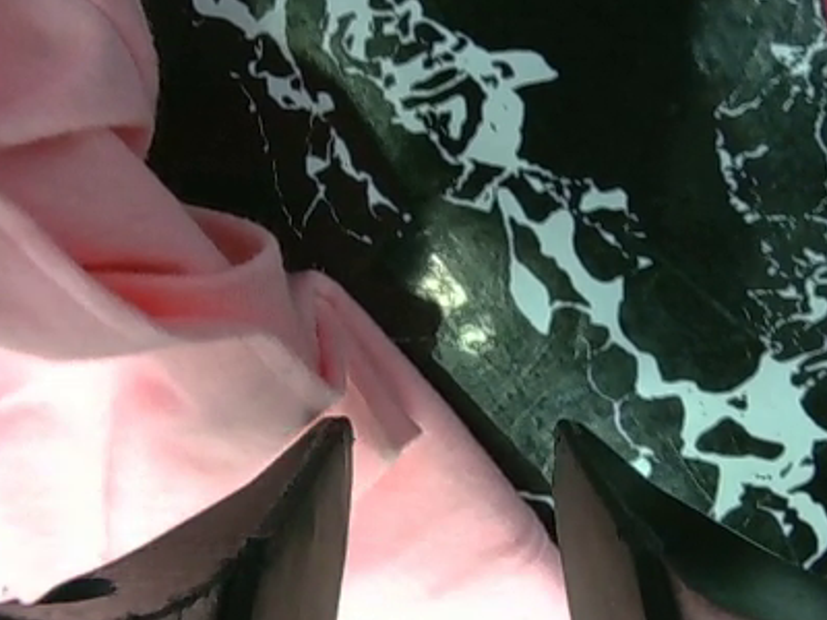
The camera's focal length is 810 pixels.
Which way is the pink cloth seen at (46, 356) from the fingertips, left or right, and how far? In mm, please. left 50 mm
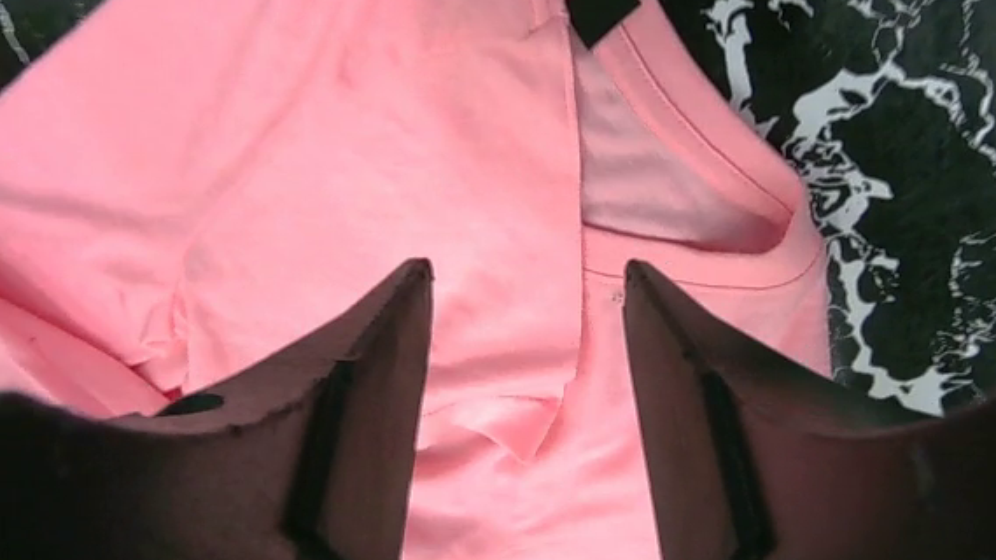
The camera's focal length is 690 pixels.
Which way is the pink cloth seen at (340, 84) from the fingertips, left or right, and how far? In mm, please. left 59 mm
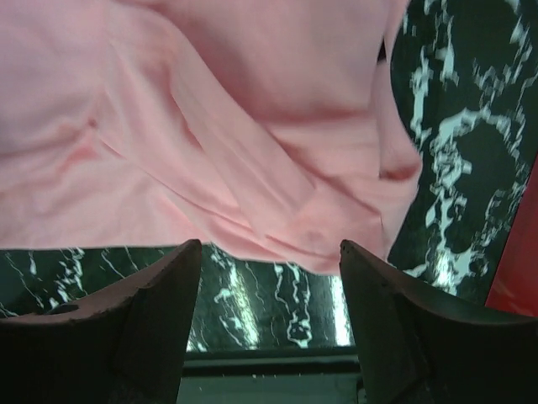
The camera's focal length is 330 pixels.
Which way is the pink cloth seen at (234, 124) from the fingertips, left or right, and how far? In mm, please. left 20 mm
